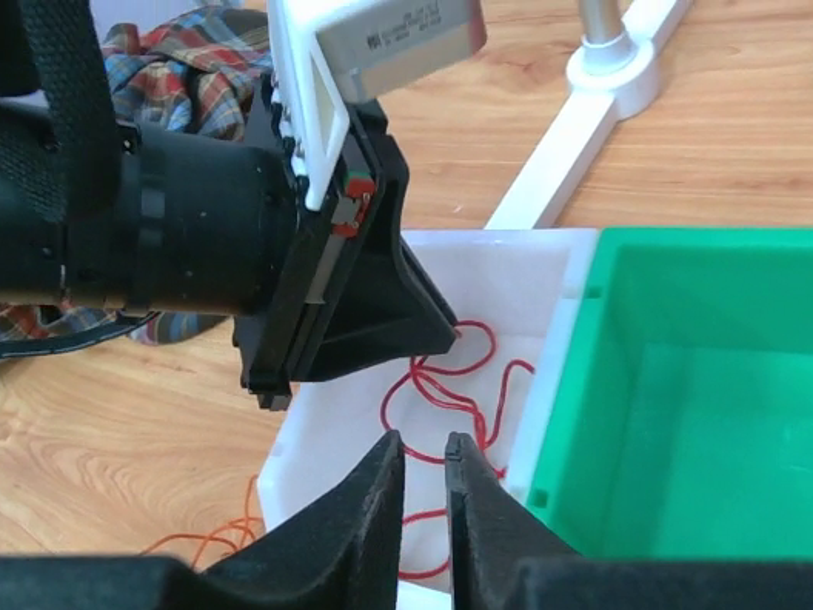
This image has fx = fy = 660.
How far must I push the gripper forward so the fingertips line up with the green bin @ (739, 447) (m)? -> I'd say 0.081 m.
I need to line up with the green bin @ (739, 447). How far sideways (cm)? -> Looks like 13.3 cm right.
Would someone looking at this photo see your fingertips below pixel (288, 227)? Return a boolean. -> True.
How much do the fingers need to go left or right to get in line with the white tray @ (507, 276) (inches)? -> Estimate: 1.2 in right.
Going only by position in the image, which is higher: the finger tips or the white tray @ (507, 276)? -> The white tray @ (507, 276) is higher in the image.
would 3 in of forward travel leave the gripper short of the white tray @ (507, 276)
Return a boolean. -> True
